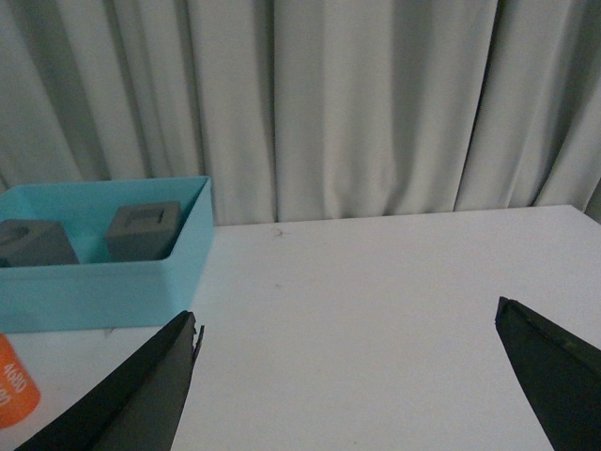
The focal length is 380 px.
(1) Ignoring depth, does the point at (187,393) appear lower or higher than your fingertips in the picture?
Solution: Lower.
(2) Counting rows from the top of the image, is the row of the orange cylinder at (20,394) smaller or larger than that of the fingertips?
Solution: Larger.
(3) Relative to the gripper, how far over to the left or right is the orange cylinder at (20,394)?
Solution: 27.4 centimeters to the left.
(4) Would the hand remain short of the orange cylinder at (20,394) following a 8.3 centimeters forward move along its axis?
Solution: Yes.
